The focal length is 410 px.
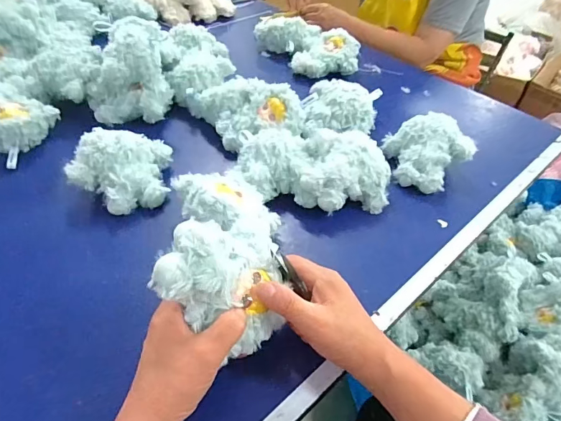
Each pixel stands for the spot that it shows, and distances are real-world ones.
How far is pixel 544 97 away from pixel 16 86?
1.432 meters

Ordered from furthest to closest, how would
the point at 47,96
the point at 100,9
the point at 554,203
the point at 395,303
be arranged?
the point at 554,203 > the point at 100,9 > the point at 47,96 > the point at 395,303

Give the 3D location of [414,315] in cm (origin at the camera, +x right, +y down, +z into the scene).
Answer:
(32.3, 25.4, 98.3)

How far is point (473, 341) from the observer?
848 millimetres

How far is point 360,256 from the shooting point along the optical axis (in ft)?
1.714

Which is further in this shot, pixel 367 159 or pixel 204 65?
pixel 204 65

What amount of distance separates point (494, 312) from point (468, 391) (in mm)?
175

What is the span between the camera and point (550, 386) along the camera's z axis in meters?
0.714

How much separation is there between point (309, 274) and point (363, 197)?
7.77 inches

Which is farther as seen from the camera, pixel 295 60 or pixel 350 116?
pixel 295 60

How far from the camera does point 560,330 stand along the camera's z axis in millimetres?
807

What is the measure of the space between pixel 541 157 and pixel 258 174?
1.511ft

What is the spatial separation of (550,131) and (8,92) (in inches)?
34.83

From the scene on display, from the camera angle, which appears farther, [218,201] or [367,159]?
[367,159]

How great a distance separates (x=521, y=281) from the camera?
2.851ft

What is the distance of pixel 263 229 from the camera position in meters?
0.389

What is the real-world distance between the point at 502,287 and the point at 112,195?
764mm

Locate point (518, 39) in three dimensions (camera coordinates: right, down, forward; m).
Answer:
(0.855, -0.612, 1.459)

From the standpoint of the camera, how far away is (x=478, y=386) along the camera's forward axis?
780 millimetres

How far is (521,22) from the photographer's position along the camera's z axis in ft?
5.471

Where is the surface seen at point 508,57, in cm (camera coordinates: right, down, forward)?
(82.4, -55.3, 147.3)

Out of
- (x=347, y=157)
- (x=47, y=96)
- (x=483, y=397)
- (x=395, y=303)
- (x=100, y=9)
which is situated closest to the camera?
(x=395, y=303)

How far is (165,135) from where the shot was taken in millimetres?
647
